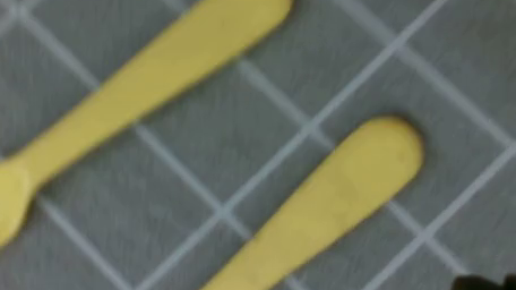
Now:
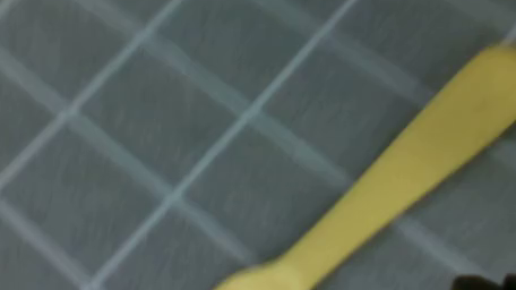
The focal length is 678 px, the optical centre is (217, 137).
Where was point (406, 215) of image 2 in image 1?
[141, 124]
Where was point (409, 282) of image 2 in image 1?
[137, 186]
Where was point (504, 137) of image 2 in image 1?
[249, 57]
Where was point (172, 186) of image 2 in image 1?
out of view
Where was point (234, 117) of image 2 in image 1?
[1, 14]
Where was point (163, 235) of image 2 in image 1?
out of view
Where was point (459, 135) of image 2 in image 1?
[198, 52]
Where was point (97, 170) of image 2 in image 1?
out of view
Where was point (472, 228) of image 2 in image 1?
[203, 140]
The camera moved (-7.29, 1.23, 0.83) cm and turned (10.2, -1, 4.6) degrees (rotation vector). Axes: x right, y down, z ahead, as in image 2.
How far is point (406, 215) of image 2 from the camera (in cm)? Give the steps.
Same point in image 1: (141, 124)
Lens distortion: small
Corrected for the turn = (141, 124) rotated by (-10.2, 1, -4.6) degrees = (156, 251)
Shift in x = 156 - 406 = -250 px
Pixels from centre = 156 - 217 = -61 px
Depth = (focal length · move right - pixels from centre · move ahead) / shift = (678 · (-7.29) - (-61) · 0.83) / (-250) = (-4942.62 - (-50.63)) / (-250) = -4891.99 / (-250) = 19.6 cm
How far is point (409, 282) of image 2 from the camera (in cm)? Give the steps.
Same point in image 1: (137, 186)
Lens distortion: small
Corrected for the turn = (137, 186) rotated by (-10.2, 1, -4.6) degrees = (156, 316)
Shift in x = 156 - 409 = -253 px
Pixels from centre = 156 - 217 = -61 px
Depth = (focal length · move right - pixels from centre · move ahead) / shift = (678 · (-7.29) - (-61) · 0.83) / (-253) = (-4942.62 - (-50.63)) / (-253) = -4891.99 / (-253) = 19.3 cm
